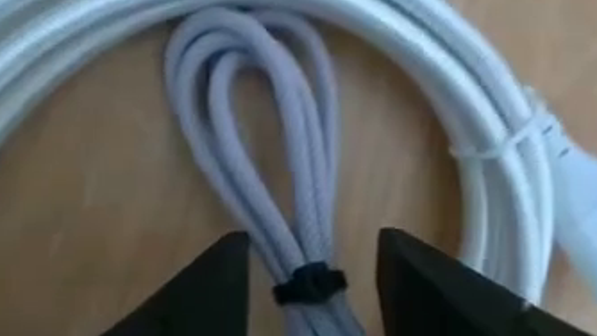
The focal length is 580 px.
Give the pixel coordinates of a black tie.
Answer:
[308, 286]

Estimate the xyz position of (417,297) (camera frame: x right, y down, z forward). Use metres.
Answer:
(0.017, 0.019, 0.086)

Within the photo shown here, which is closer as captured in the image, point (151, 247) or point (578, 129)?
point (151, 247)

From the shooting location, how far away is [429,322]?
0.270 feet

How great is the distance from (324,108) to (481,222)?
4.5cm

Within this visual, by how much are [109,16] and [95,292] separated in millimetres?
56

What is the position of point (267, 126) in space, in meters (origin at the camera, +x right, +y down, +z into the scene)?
(-0.007, -0.009, 0.123)

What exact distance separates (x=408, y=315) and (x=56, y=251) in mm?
70

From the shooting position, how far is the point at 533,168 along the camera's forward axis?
4.98 inches

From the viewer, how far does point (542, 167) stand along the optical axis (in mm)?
126

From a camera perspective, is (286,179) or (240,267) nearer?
(240,267)

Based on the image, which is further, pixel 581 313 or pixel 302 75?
pixel 581 313

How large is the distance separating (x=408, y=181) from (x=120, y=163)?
0.214 feet

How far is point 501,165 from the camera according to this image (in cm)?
12.7

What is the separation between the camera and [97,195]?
0.116 meters

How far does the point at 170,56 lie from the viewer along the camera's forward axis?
11.2 centimetres

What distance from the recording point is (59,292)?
0.115 m

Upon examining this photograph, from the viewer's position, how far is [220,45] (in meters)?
0.112

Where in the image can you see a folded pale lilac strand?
[270, 113]
